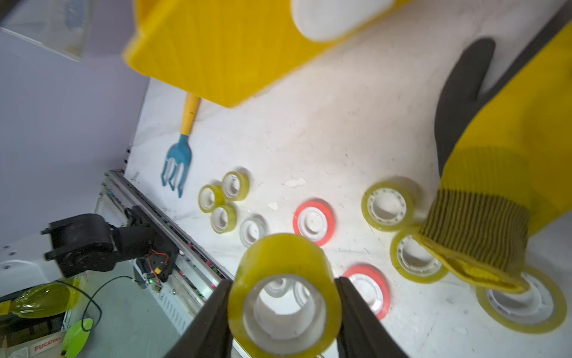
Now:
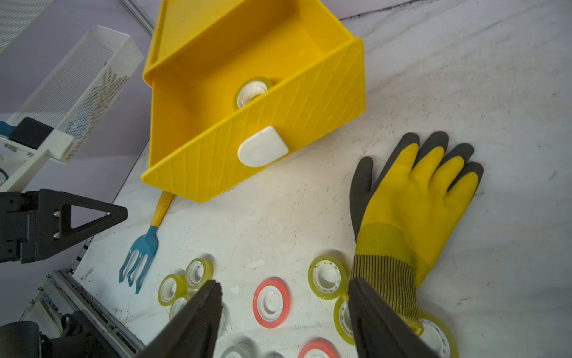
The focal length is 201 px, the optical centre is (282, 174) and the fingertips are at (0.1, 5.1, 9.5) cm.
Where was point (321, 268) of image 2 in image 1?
[378, 196]
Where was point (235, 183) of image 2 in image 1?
[279, 76]
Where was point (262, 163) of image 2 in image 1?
[332, 33]
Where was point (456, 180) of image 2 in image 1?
out of view
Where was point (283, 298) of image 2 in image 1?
[327, 221]
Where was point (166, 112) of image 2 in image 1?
out of view
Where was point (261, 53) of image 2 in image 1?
out of view
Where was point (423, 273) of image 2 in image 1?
[546, 220]
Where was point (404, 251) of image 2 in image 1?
[525, 190]
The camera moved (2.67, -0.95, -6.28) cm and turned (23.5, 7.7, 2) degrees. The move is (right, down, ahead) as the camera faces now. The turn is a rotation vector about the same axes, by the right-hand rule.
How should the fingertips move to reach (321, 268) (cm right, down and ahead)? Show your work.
In image 1: (378, 196)
Lens distortion: small
Without the rotation = (378, 196) rotated by (-23.5, -7.7, -2) degrees = (359, 281)
Parallax in x = 359 − 321 = 38 px
Pixels from centre = 359 − 282 = 77 px
Depth = (focal length × move right − pixels from centre × move ahead) ÷ parallax = (201 × 2.67 − 77 × (-6.28)) ÷ 38 = (536.67 − (-483.56)) ÷ 38 = 1020.23 ÷ 38 = 26.8 cm
Right of the camera ≈ 5.2 cm
Down from the camera ≈ 11.7 cm
Offset = (right, down, depth) − fingertips = (5.2, 11.7, 26.8) − (0.1, 5.1, 9.5) = (5.1, 6.6, 17.3) cm
Between the fingers? no
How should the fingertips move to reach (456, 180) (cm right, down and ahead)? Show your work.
In image 1: out of view, so can't triangulate
Depth ≈ 23.8 cm
Right of the camera = (x − centre x) × depth ÷ focal length = (456 − 282) × 23.8 ÷ 201 = 20.6 cm
Down from the camera = (y − centre y) × depth ÷ focal length = (180 − 174) × 23.8 ÷ 201 = 0.7 cm
Offset = (right, down, depth) − fingertips = (20.6, 0.7, 23.8) − (0.1, 5.1, 9.5) = (20.5, -4.4, 14.3) cm
Between the fingers? no
